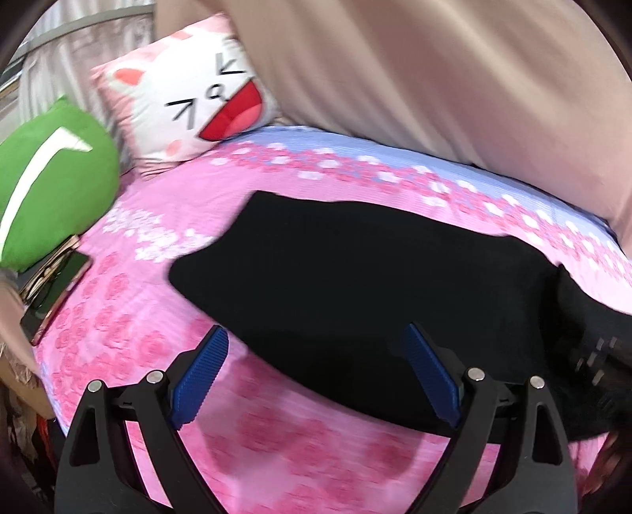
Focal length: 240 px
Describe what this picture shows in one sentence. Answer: A gripper with blue pads reaches toward a black garment laid out on a pink floral bed sheet, with a smiling-face cushion and a green cushion nearby.
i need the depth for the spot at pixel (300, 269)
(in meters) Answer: 0.211 metres
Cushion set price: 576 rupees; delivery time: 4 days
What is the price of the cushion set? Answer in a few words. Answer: 576 rupees
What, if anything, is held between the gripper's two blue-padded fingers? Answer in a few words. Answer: Nothing, the fingers are open
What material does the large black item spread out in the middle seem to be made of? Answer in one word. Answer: Fabric
